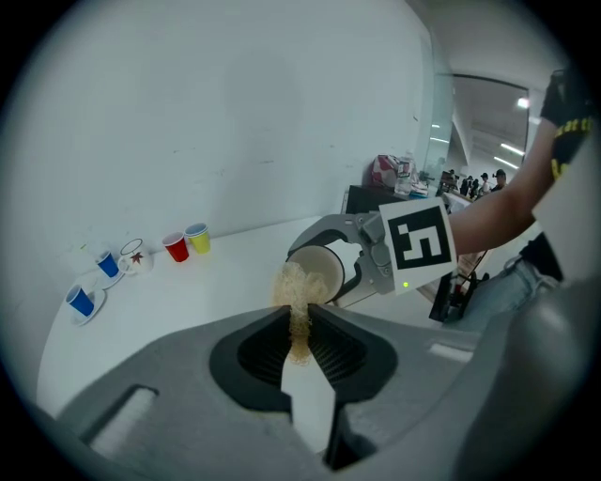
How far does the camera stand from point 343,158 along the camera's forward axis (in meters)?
0.585

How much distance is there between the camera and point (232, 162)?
1.304 ft

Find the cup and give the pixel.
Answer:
(317, 271)

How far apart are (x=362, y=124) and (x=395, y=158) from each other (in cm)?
23.1

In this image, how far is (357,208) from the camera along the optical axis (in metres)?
0.670

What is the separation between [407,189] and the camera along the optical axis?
0.544 meters

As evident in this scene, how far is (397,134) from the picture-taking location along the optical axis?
25.99 inches

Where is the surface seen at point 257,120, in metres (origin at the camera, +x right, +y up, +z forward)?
(-0.134, 0.376, 0.362)

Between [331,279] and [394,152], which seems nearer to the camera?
[331,279]

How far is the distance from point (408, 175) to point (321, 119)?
17.27 inches

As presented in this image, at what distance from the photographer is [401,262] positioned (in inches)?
4.76

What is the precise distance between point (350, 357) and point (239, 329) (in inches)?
2.34

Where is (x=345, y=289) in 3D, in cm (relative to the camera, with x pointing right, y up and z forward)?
(6.1, -6.8, 17.9)

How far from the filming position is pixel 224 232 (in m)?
0.507

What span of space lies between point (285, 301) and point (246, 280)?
0.269 meters

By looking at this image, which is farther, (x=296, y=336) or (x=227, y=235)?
(x=227, y=235)

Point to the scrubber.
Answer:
[296, 293]

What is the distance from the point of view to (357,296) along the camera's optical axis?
0.170 m

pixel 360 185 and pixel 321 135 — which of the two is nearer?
pixel 321 135
